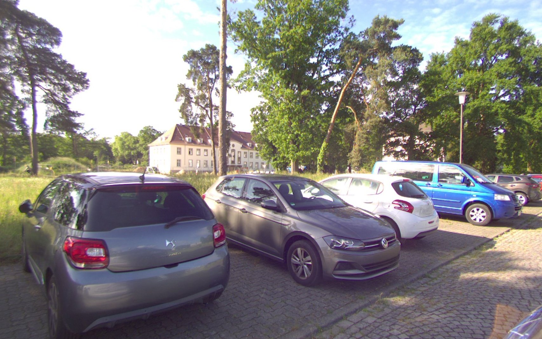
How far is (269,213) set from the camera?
16.1 ft

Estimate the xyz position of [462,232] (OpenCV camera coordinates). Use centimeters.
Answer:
(506, 160, 843)

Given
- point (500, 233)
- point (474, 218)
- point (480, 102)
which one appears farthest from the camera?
point (480, 102)

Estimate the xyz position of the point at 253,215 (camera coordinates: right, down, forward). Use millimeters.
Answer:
(-296, 724, 5195)

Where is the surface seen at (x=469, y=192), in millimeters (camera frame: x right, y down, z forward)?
(6272, 698, 10106)

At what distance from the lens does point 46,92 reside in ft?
132

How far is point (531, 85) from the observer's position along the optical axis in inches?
1873

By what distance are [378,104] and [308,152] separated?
1031cm

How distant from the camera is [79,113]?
40998 mm

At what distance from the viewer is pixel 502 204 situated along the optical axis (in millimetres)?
9564

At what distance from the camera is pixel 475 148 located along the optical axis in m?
50.1

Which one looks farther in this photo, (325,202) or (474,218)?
(474,218)

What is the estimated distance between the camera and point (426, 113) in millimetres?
53021

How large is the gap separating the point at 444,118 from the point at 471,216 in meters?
52.9

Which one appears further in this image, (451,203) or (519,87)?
(519,87)

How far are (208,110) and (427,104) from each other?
3492 centimetres

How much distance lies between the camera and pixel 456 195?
34.0ft

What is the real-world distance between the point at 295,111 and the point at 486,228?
125ft

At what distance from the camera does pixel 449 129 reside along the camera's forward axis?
47648 millimetres

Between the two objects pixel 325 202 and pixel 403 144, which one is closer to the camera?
pixel 325 202

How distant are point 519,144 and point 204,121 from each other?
163ft

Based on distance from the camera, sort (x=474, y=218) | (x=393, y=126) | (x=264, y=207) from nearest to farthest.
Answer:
1. (x=264, y=207)
2. (x=474, y=218)
3. (x=393, y=126)

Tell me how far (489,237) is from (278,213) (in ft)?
20.1
